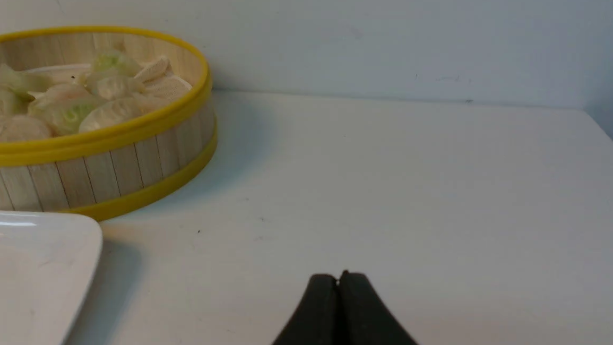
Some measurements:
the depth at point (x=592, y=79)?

~54.5 centimeters

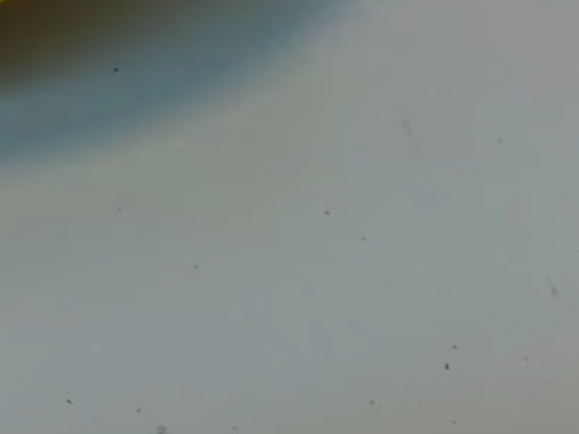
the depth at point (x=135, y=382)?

~30.5 centimeters

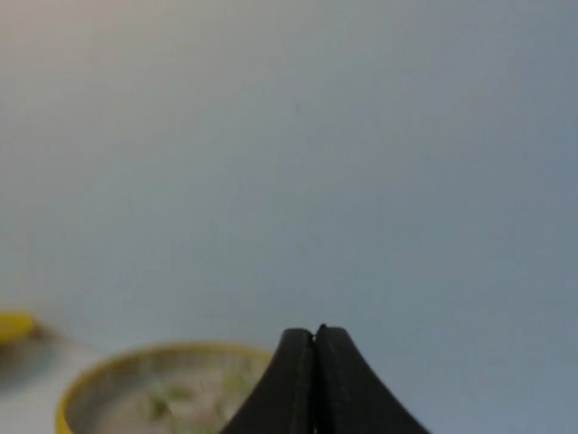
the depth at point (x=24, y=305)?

~79.6 centimeters

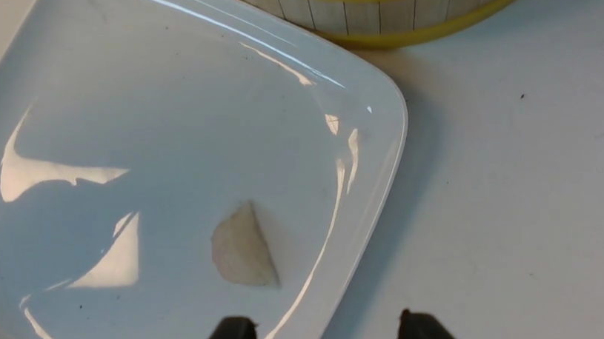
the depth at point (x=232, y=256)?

~37.2 centimeters

